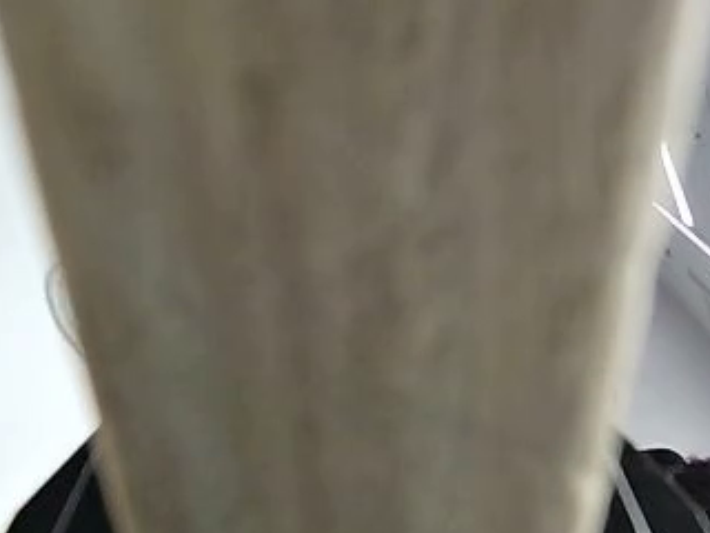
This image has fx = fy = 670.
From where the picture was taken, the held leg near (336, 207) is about 4.2 centimetres away.
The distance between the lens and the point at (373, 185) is 4.2 centimetres.
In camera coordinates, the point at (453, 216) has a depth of 4.3 centimetres.
